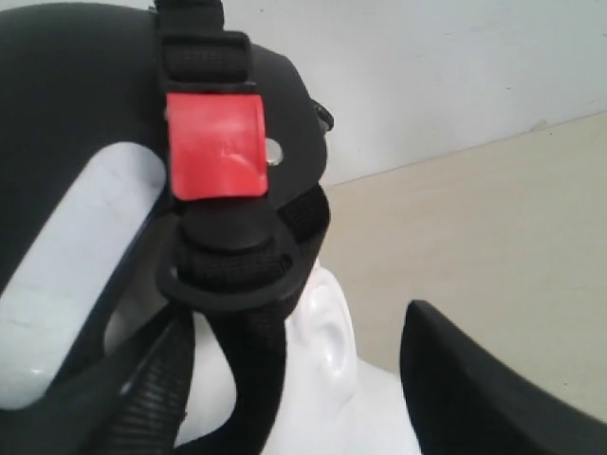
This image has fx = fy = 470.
Query: In the gripper's own coordinates, how far up or down is the red buckle seen at (213, 141) from its approach axis? (in millimeters)
Result: Seen from the wrist camera, the red buckle seen at (213, 141) sits off the gripper axis vertically, at 49 mm up.
Query: Is the strap seen at (248, 350) located at the right of the gripper, in this picture? Yes or no?
Result: No.
Query: Tell me which way, left or right, the TCP should go for the red buckle seen at (213, 141).
Result: With the gripper as reference, the red buckle seen at (213, 141) sits to the left.
Query: Work out how far the strap seen at (248, 350) is from the camera's viewpoint. (in millimeters)
Result: The estimated depth of the strap seen at (248, 350) from the camera is 107 mm.
